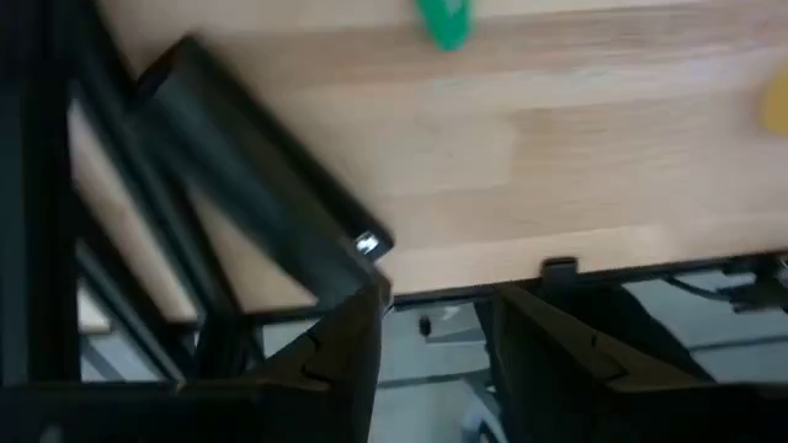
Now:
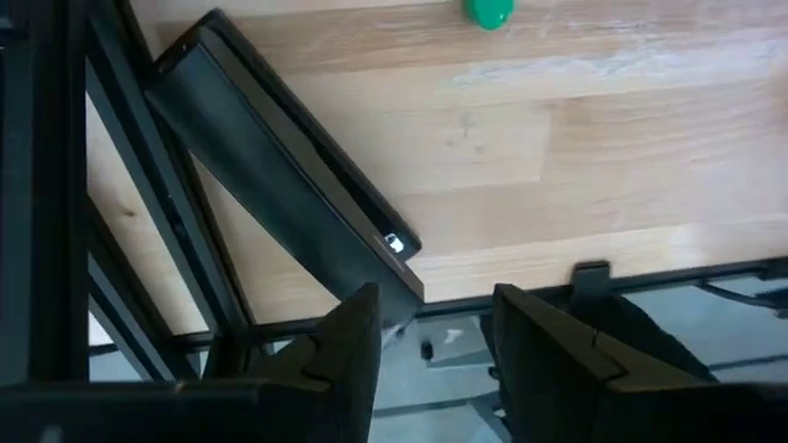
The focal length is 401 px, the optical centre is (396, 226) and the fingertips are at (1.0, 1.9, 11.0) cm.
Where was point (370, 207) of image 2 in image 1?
[342, 213]
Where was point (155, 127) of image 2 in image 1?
[141, 144]
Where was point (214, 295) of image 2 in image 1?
[203, 288]
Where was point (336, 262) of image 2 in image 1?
[312, 263]
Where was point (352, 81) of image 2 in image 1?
[323, 96]
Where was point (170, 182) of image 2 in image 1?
[157, 188]
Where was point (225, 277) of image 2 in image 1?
[213, 271]
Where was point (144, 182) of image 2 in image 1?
[135, 188]
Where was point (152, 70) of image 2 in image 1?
[134, 90]
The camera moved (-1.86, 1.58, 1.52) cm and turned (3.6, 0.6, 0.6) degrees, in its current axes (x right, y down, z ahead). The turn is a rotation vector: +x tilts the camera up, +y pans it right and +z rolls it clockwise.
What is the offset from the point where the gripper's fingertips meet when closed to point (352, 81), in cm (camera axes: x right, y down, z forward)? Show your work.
Match in image 1: (323, 96)
Lens distortion: small
Corrected for the turn = (323, 96) rotated by (-3.6, -0.6, -0.6) degrees = (319, 124)
Parallax in y = 124 - 81 = 43 px
Pixels from centre = 124 - 226 = -102 px
Depth = (focal length · move down - pixels from centre · move ahead) / parallax = (401 · 1.58 - (-102) · 1.52) / 43 = (633.58 - (-155.04)) / 43 = 788.62 / 43 = 18.3 cm
Right of the camera = (x - centre x) · depth / focal length = (352 - 396) · 18.3 / 401 = -2.0 cm
Down from the camera = (y - centre y) · depth / focal length = (81 - 226) · 18.3 / 401 = -6.6 cm
Offset = (right, down, depth) - fingertips = (-2.0, -6.6, 18.3) - (1.0, 1.9, 11.0) = (-3.0, -8.5, 7.3) cm
Would closing now pinch that exact spot? no
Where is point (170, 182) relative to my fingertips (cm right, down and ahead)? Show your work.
Match in image 1: (157, 188)
Lens distortion: small
Corrected for the turn = (157, 188) rotated by (-3.6, -0.6, -0.6) degrees = (152, 216)
Parallax in y = 216 - 182 = 34 px
Pixels from centre = 216 - 226 = -10 px
Depth = (focal length · move down - pixels from centre · move ahead) / parallax = (401 · 1.58 - (-10) · 1.52) / 34 = (633.58 - (-15.2)) / 34 = 648.78 / 34 = 19.1 cm
Right of the camera = (x - centre x) · depth / focal length = (170 - 396) · 19.1 / 401 = -10.8 cm
Down from the camera = (y - centre y) · depth / focal length = (182 - 226) · 19.1 / 401 = -2.1 cm
Offset = (right, down, depth) - fingertips = (-10.8, -2.1, 19.1) - (1.0, 1.9, 11.0) = (-11.8, -4.0, 8.1) cm
Would closing now pinch that exact spot? no
